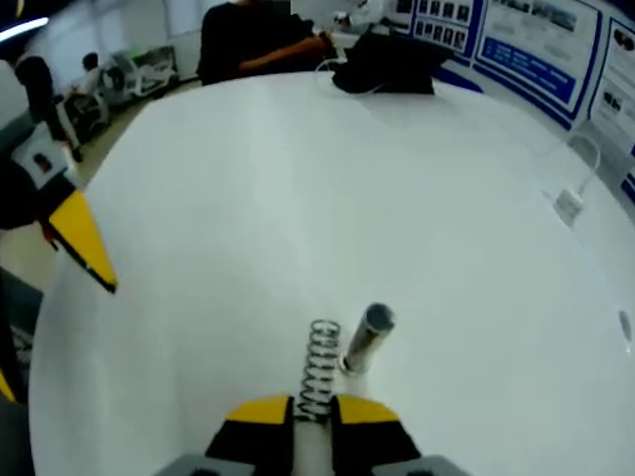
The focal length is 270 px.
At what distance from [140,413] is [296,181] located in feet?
0.68

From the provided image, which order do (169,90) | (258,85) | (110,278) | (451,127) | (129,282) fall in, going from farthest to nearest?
(169,90) → (258,85) → (451,127) → (129,282) → (110,278)

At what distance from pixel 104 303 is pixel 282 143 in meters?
0.23

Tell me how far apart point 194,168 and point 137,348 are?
0.18 meters

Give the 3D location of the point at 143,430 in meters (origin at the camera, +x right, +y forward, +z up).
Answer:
(-0.094, 0.089, -0.098)

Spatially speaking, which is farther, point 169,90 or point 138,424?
point 169,90

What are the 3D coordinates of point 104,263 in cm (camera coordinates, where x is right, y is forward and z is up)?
(-8.1, 7.7, -0.7)

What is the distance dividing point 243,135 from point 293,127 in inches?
2.38

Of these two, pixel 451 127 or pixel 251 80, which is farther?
pixel 251 80

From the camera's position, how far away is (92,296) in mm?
141

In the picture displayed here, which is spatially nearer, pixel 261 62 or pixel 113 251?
pixel 113 251

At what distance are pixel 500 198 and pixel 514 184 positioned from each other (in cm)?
6.1

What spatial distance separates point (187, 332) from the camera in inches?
5.15

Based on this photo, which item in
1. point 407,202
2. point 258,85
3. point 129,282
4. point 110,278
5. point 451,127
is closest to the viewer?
point 110,278

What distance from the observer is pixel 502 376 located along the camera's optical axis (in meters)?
0.12

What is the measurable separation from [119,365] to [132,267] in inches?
2.92

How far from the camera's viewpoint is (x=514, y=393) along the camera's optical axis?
10.6 centimetres

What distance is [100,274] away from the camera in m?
0.07

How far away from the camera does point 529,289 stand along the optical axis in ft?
0.52

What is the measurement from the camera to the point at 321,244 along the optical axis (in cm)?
17.7

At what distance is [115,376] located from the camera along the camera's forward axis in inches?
4.19

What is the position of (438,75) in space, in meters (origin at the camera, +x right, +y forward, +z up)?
(1.364, 2.371, 1.903)

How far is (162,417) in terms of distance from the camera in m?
0.10
